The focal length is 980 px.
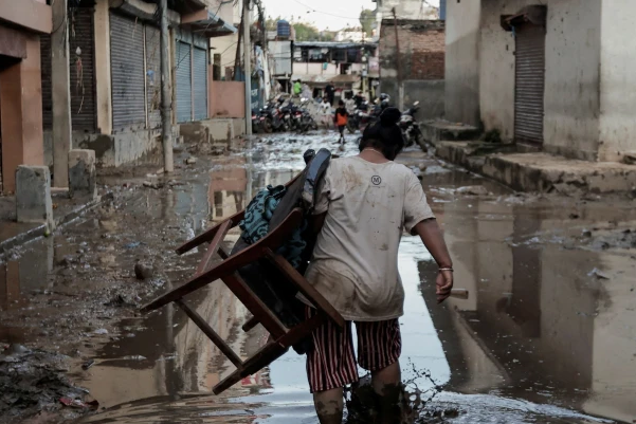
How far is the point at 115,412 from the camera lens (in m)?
5.16

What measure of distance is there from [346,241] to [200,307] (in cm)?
377

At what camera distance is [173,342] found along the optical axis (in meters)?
6.74

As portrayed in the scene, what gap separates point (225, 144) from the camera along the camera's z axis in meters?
32.7

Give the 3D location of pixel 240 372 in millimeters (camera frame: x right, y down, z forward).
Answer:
(-349, 726, 4415)

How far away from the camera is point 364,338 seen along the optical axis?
453cm

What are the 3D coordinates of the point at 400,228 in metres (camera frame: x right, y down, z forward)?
(0.37, 0.08, 4.46)

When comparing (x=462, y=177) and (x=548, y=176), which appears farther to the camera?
(x=462, y=177)

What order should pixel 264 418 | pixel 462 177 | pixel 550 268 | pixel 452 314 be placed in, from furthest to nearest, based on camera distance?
1. pixel 462 177
2. pixel 550 268
3. pixel 452 314
4. pixel 264 418

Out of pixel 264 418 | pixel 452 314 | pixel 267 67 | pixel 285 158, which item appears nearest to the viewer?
pixel 264 418

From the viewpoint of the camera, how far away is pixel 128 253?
10.5 meters

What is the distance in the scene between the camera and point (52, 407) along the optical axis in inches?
205

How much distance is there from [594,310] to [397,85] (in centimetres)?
3550

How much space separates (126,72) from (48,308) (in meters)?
16.8

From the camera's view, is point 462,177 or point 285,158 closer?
point 462,177

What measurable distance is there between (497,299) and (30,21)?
9.93m

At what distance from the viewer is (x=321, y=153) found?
4396 mm

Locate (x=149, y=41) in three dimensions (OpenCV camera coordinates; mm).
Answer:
(-4592, -4647, 26933)

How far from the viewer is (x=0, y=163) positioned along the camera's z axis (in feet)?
52.1

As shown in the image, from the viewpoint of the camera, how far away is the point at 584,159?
56.6 ft

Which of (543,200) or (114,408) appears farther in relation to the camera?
(543,200)

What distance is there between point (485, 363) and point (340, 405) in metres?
2.08

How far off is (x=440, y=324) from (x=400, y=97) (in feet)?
115
